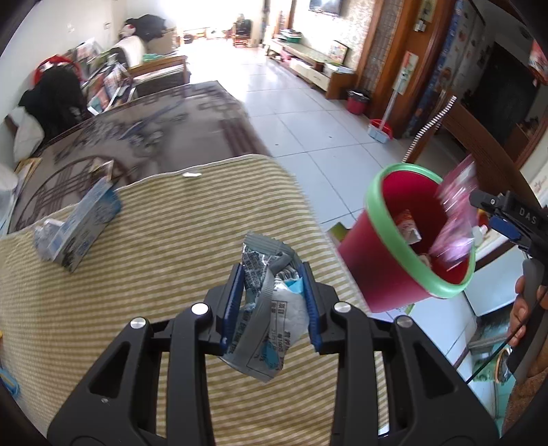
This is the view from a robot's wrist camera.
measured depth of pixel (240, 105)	0.474 m
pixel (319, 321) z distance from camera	0.072 m
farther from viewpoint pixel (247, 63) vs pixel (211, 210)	pixel (247, 63)
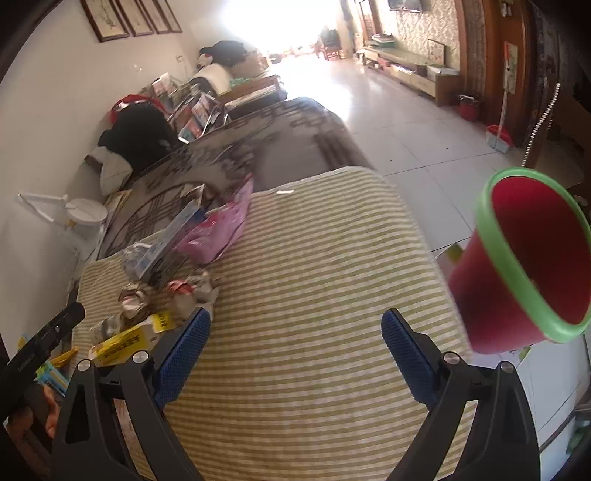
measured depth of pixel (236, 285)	0.279 m
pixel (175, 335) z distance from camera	0.084 m
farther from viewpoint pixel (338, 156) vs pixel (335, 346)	pixel (338, 156)
